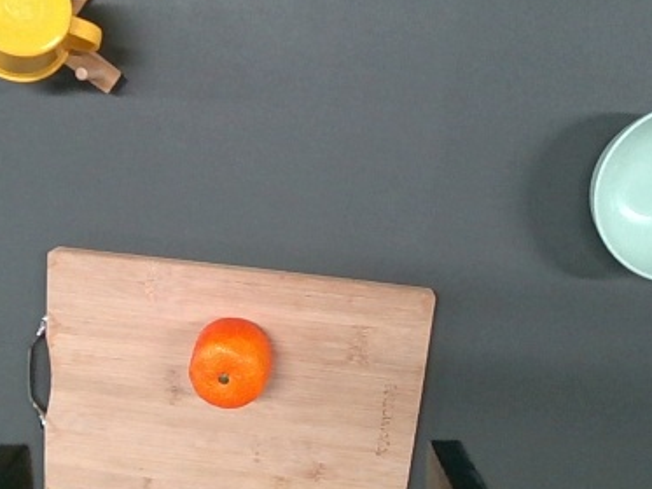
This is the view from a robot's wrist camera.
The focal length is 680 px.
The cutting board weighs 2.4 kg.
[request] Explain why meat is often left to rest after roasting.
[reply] Resting lets the juices settle back through the meat so that less is lost when it is sliced.
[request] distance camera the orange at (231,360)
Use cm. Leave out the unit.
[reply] 52.7
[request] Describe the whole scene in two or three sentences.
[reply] A wooden cutting board with a metal handle lies on a dark grey surface, with a single orange citrus fruit on it. A yellow mug on a wooden piece is partly visible in the top left corner, and a pale green bowl is cut off at the right edge. Dark gripper parts show at the bottom of the view.
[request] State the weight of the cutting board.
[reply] 2.4 kg
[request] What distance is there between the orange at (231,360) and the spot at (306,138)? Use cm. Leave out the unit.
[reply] 18.9
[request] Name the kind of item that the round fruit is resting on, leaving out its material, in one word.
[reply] Board
